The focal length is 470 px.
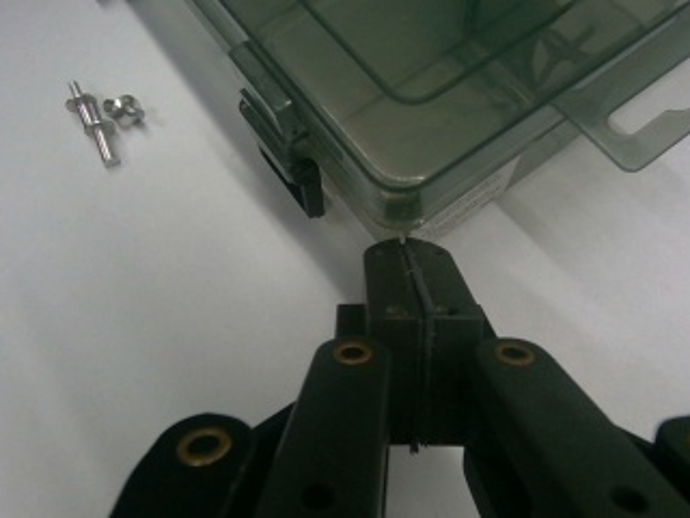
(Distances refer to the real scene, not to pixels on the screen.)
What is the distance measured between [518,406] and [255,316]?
8.1 cm

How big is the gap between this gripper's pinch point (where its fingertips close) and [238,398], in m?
0.049

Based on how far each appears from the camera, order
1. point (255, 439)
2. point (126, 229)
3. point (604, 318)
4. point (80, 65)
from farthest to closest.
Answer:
point (80, 65) → point (126, 229) → point (604, 318) → point (255, 439)

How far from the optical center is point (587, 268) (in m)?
0.119

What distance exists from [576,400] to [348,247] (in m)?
0.077

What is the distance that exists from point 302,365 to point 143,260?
2.19 inches

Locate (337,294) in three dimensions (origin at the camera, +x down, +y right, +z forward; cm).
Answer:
(0.9, -0.2, 12.5)

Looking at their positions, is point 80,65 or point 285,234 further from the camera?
point 80,65

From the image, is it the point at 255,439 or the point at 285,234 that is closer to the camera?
the point at 255,439

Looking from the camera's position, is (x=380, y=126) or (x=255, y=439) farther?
(x=380, y=126)

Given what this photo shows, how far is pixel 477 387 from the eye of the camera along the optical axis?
0.069 metres

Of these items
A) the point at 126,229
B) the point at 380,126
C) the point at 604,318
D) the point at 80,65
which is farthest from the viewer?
the point at 80,65

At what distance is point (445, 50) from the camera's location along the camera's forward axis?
92mm

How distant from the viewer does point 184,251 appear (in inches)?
5.28

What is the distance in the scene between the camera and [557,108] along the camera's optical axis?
0.091 meters

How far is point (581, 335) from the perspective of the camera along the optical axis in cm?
11.4

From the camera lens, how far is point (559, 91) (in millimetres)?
90

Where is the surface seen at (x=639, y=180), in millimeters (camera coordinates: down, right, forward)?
(-22, 81, 125)

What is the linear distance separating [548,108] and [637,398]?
7.1cm

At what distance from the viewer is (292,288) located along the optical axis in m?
0.127

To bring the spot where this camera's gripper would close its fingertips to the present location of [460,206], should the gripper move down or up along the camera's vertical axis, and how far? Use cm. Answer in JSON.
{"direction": "up", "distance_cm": 1.8}

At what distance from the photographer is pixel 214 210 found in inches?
5.41

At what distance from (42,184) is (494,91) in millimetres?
136

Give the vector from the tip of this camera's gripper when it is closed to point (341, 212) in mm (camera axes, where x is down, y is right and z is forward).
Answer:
(-19, -13, 20)

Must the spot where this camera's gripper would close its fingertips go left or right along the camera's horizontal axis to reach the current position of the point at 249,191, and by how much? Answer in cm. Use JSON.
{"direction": "left", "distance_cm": 4.0}

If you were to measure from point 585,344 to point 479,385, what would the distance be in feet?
0.197

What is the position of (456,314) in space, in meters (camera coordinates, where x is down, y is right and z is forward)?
(0.009, 0.018, 0.077)
